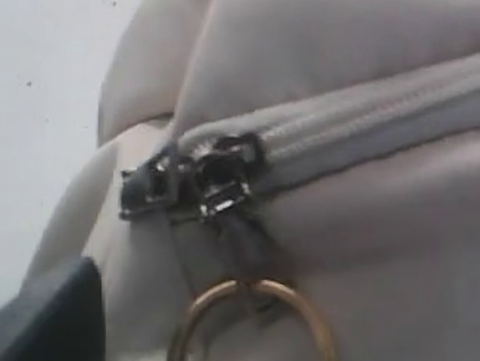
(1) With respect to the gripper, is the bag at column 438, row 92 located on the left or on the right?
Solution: I'd say right.
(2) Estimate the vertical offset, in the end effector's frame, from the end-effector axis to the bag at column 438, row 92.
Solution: The gripper should go 3.2 centimeters up.
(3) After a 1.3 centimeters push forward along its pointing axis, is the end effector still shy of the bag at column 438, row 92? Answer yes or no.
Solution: yes
